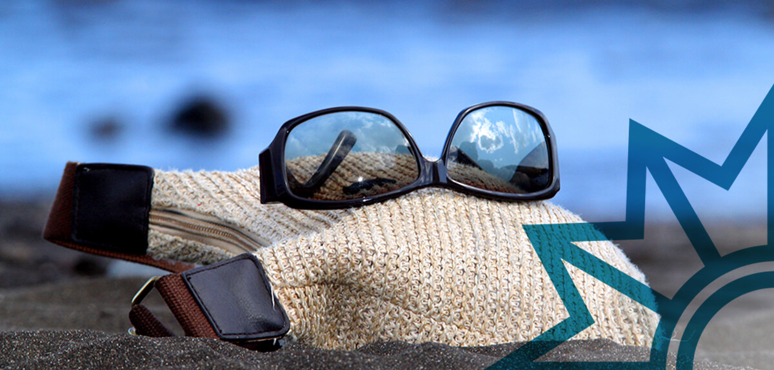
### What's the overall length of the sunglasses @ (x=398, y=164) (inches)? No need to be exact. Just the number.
6

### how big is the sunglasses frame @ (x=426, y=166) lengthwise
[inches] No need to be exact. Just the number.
6

